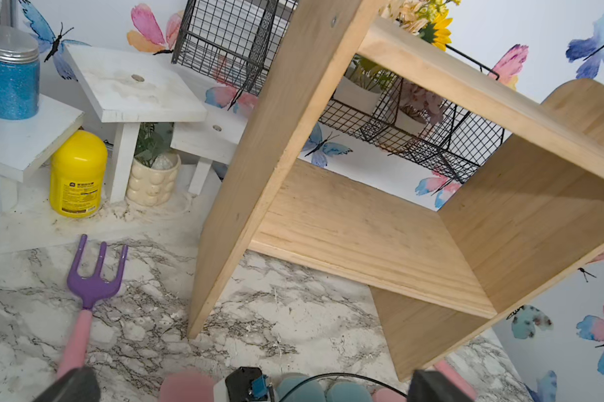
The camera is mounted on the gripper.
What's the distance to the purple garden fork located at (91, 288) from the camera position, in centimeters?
46.9cm.

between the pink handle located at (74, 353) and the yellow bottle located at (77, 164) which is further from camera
The yellow bottle.

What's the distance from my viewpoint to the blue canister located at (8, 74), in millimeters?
378mm.

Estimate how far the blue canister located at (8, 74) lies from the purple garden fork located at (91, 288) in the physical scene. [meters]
0.272m.

